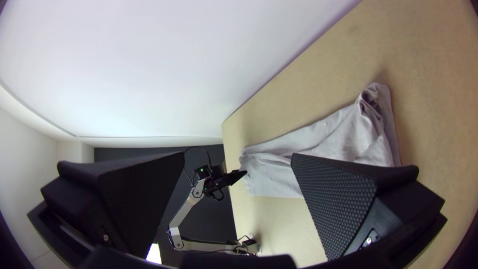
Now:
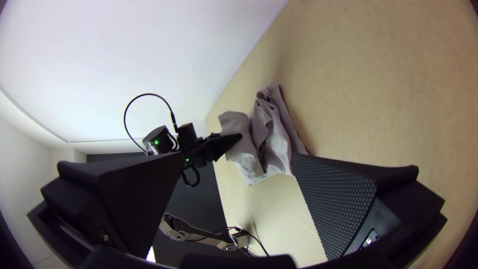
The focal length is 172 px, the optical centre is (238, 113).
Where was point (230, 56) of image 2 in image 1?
[258, 71]
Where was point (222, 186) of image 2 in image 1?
[235, 193]
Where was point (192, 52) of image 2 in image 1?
[220, 65]
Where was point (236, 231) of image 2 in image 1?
[246, 239]
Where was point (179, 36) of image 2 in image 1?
[208, 49]
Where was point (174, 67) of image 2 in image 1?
[197, 78]
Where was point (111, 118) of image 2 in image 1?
[124, 119]
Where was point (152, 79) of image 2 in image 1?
[172, 88]
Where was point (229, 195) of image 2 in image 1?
[242, 203]
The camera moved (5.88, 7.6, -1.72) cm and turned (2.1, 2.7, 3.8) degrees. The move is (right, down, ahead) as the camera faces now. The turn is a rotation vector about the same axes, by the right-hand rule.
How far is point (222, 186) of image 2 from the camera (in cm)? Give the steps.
Match in image 1: (235, 193)
Lens distortion: too large to triangulate
Depth by eye ≈ 86.5 cm
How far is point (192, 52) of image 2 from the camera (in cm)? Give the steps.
Match in image 1: (220, 65)
Lens distortion: too large to triangulate
Depth by eye ≈ 50.6 cm
